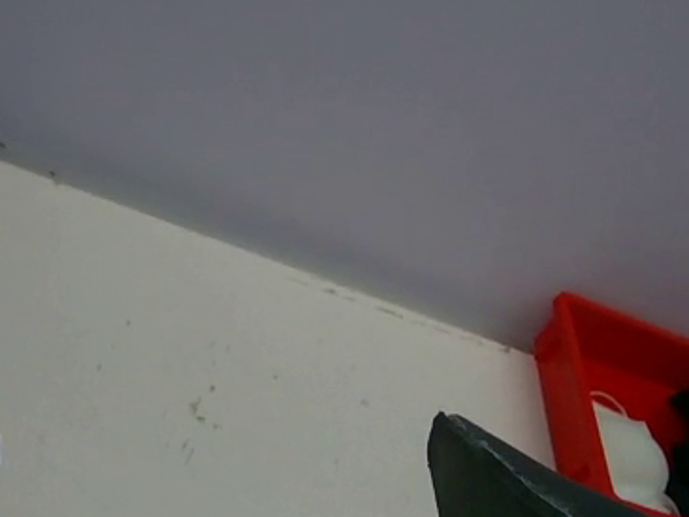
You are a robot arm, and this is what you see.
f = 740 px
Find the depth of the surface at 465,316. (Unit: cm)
93

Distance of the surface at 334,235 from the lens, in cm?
87

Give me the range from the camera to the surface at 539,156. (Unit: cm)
80

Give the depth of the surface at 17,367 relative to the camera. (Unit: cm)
60

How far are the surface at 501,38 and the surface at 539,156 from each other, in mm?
139

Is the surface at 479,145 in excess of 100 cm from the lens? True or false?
false

